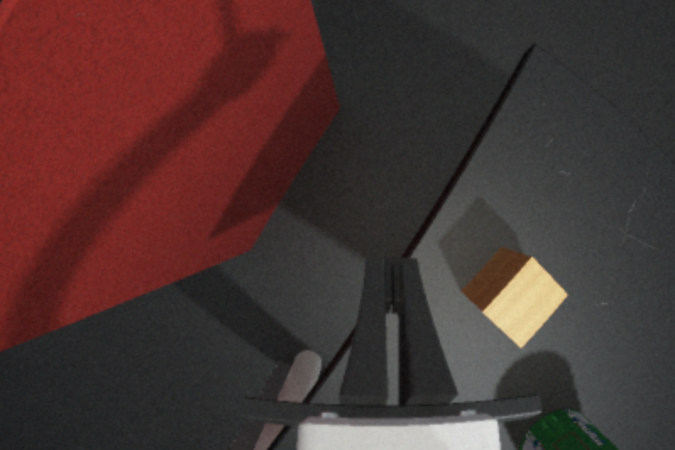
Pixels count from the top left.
(1) sideways move needed to align with the block?
Solution: right 8.7 cm
(2) How far do I need to slide sideways to line up with the surface at 665,281?
Solution: right 28.6 cm
(3) On which side, left or right, of the fingers is the surface at 489,332?
Solution: right
(4) What is the distance that the fingertips are from the surface at 148,217?
Solution: 44.1 cm
(5) Ignoring left-right and up-down, how far ahead of the fingers along the approach axis is the block?
Solution: 4.0 cm
